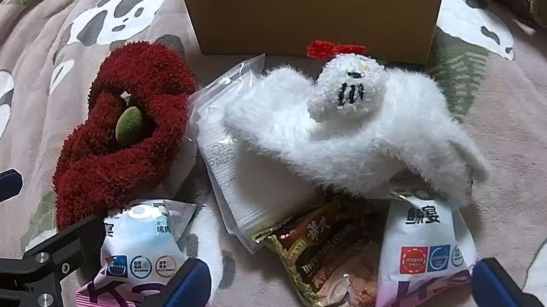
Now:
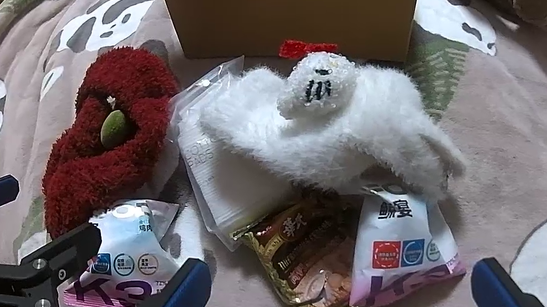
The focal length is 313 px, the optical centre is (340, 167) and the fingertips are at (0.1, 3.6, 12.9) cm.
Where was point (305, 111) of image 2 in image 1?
[336, 114]
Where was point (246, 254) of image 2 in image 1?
[267, 256]
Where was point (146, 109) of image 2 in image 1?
[165, 106]
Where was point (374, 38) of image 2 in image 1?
[396, 40]
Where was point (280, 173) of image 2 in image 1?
[309, 176]
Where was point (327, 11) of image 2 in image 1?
[350, 11]
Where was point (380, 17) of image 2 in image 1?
[403, 20]
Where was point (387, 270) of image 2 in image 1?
[414, 275]
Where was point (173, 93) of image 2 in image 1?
[192, 90]
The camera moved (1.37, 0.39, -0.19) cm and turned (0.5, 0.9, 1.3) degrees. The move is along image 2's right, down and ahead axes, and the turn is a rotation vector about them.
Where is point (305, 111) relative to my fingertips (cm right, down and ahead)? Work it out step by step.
Same point in image 1: (336, 114)
Lens distortion: small
With the camera's turn undone = (336, 114) rotated by (-0.5, -0.9, -1.3) degrees = (330, 117)
Parallax in x = 330 − 305 = 25 px
Pixels from centre = 330 − 340 = -10 px
Depth = (focal length × move right − pixels from centre × move ahead) ÷ parallax = (313 × 1.37 − (-10) × (-0.19)) ÷ 25 = (428.81 − 1.9) ÷ 25 = 426.91 ÷ 25 = 17.1 cm
Right of the camera = (x − centre x) × depth ÷ focal length = (305 − 340) × 17.1 ÷ 313 = -1.9 cm
Down from the camera = (y − centre y) × depth ÷ focal length = (111 − 167) × 17.1 ÷ 313 = -3.1 cm
Offset = (right, down, depth) − fingertips = (-1.9, -3.1, 17.1) − (0.1, 3.6, 12.9) = (-2.0, -6.7, 4.2) cm
Between the fingers? no
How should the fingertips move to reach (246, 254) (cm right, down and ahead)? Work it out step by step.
Same point in image 1: (267, 256)
Lens distortion: too large to triangulate
Depth ≈ 21.5 cm
Right of the camera ≈ -6.8 cm
Down from the camera ≈ 6.3 cm
Offset = (right, down, depth) − fingertips = (-6.8, 6.3, 21.5) − (0.1, 3.6, 12.9) = (-6.9, 2.7, 8.6) cm
Between the fingers? no
